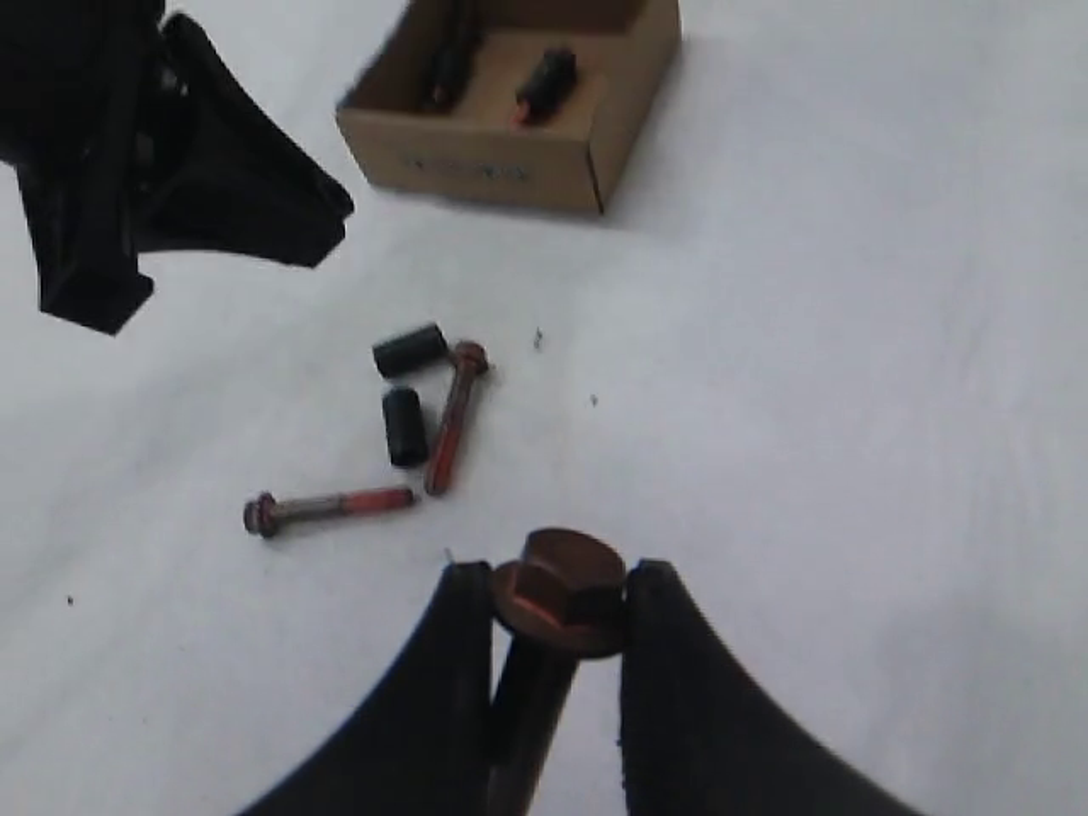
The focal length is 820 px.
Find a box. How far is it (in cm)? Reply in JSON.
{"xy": [512, 162], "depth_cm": 43.0}
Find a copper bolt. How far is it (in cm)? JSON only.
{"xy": [529, 708], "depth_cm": 10.3}
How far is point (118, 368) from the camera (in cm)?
45.0
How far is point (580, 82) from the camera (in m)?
0.50
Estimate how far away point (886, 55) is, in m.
0.46
